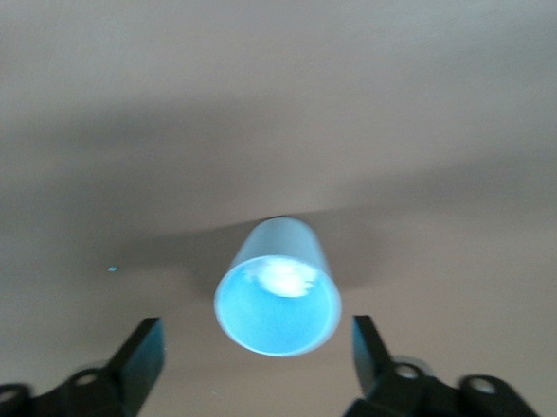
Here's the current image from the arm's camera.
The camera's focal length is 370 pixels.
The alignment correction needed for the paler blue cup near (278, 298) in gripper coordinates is 0.7 cm right and 3.6 cm down.
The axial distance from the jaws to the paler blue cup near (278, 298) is 11.6 cm.
